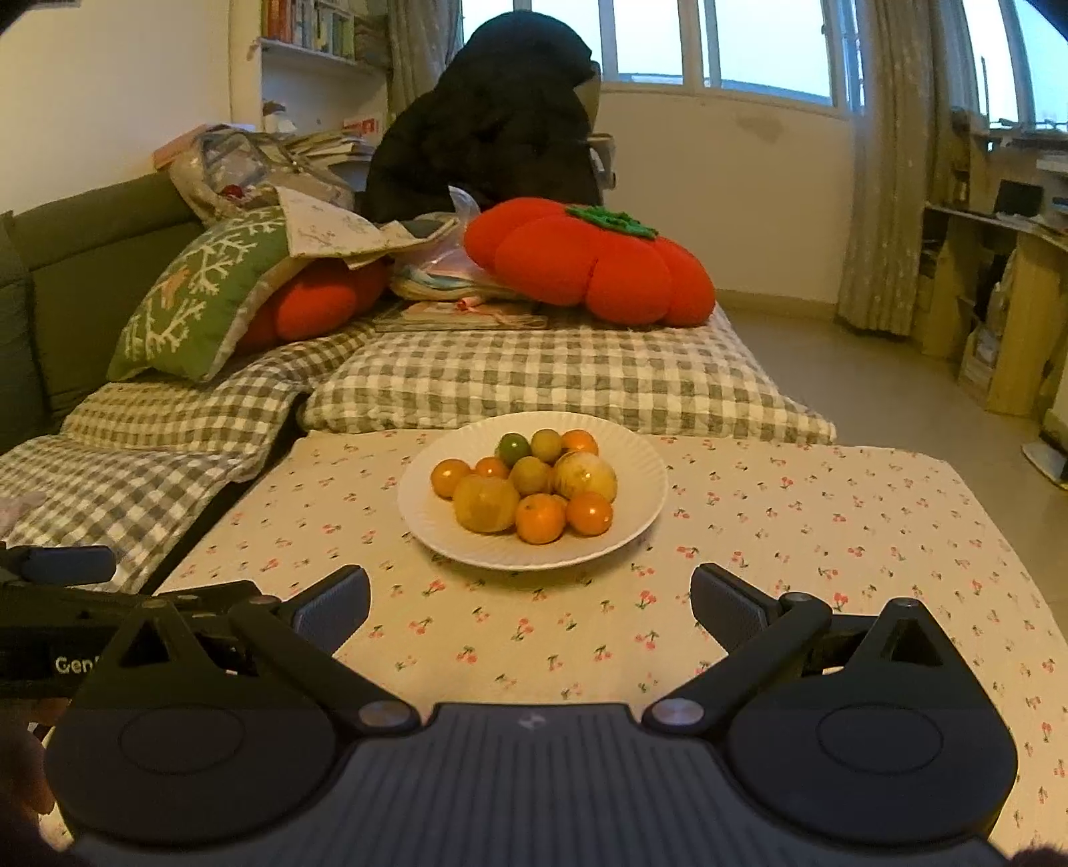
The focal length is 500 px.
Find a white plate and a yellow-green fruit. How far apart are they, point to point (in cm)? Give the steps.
White plate: at (635, 461), depth ≈ 41.1 cm
Yellow-green fruit: at (528, 477), depth ≈ 36.5 cm
Gap across the image ≈ 9.0 cm
Depth gap = 41.1 − 36.5 = 4.6 cm
Straight-line distance = √(gap across the image² + depth gap²) = √(9.0² + 4.6²) = 10.1 cm
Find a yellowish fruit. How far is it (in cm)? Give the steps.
Location: (484, 504)
Opposite edges: (453, 500), (516, 509)
Apparent size = √((516 − 453)² + (509 − 500)²) = 64 px
Actual size ≈ 4.7 cm
Distance = focal length × actual size ÷ apparent size = 500 × 4.7 ÷ 64 = 36.7 cm
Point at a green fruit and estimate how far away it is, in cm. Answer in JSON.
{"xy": [513, 447], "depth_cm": 40.6}
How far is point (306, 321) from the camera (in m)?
0.662
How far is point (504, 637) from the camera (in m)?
0.310
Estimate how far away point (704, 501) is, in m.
0.421
